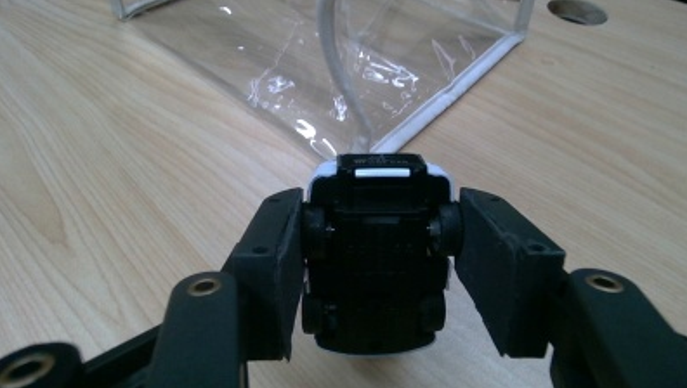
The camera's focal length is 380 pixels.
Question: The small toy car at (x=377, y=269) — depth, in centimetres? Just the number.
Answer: 10

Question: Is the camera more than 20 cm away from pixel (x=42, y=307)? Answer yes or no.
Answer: No

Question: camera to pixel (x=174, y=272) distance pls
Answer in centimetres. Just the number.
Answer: 16

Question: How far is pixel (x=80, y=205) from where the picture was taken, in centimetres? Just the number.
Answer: 18

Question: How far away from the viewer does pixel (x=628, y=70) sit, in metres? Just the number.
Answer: 0.26

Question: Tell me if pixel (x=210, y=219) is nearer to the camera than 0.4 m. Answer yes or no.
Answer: Yes

